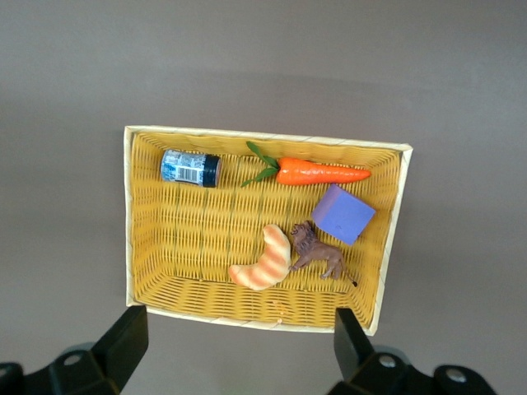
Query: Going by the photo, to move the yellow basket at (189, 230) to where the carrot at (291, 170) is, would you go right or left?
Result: Right.
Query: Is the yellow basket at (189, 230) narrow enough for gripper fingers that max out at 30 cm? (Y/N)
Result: N.
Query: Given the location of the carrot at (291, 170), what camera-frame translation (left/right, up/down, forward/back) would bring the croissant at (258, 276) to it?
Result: Right by 4.8 cm, up by 16.1 cm and back by 3.7 cm.
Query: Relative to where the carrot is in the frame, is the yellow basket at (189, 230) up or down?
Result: Down.
